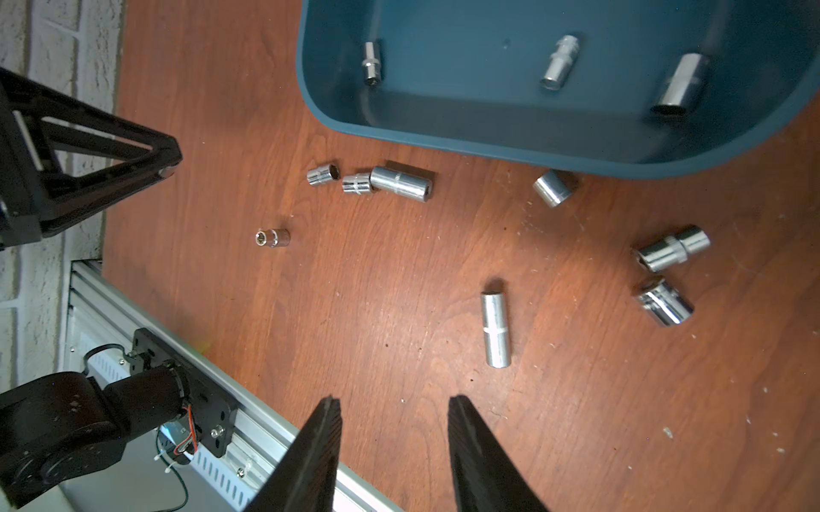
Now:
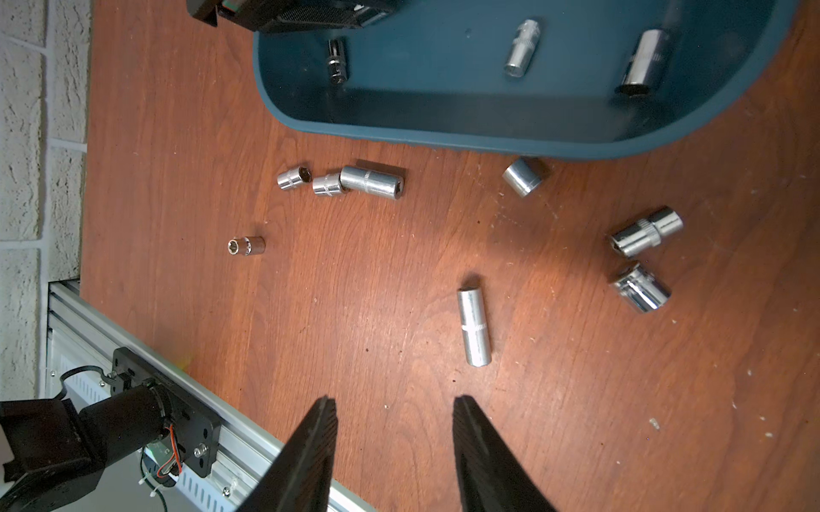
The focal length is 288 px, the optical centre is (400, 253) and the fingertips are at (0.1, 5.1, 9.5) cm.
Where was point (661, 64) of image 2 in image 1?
[699, 87]
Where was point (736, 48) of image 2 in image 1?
[778, 80]
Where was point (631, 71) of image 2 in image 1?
[668, 92]
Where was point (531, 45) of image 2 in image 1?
[569, 60]
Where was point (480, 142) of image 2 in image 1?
[511, 154]
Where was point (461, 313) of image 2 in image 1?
[484, 316]
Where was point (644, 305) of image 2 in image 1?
[667, 319]
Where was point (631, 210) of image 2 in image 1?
[659, 226]
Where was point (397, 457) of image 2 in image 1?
[411, 449]
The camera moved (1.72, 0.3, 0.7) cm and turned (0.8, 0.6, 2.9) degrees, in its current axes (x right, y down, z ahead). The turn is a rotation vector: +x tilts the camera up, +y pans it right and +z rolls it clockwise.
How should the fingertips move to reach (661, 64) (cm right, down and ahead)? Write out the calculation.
In image 1: (699, 87)
Lens distortion: small
With the camera's turn undone = (699, 87) rotated by (-0.8, -0.6, -2.9) degrees = (682, 80)
Disparity in x = 682 - 661 = 21 px
Pixels from centre = 682 - 400 = 282 px
Depth = (focal length · move right - pixels from centre · move ahead) / disparity = (288 · 1.72 - 282 · 0.7) / 21 = (495.36 - 197.4) / 21 = 297.96 / 21 = 14.2 cm
Right of the camera ≈ 13.0 cm
Down from the camera ≈ -8.7 cm
Offset = (right, down, depth) - fingertips = (13.0, -8.7, 14.2) - (0.1, 5.1, 9.5) = (12.9, -13.8, 4.7) cm
Between the fingers? no
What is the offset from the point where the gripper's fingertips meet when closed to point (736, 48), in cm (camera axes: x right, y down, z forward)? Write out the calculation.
In image 1: (778, 80)
Lens distortion: small
With the camera's turn undone = (778, 80) rotated by (-0.8, -0.6, -2.9) degrees = (758, 69)
Disparity in x = 758 - 736 = 22 px
Pixels from centre = 758 - 400 = 358 px
Depth = (focal length · move right - pixels from centre · move ahead) / disparity = (288 · 1.72 - 358 · 0.7) / 22 = (495.36 - 250.6) / 22 = 244.76 / 22 = 11.1 cm
Right of the camera ≈ 13.0 cm
Down from the camera ≈ -7.4 cm
Offset = (right, down, depth) - fingertips = (13.0, -7.4, 11.1) - (0.1, 5.1, 9.5) = (12.9, -12.5, 1.6) cm
Between the fingers? no
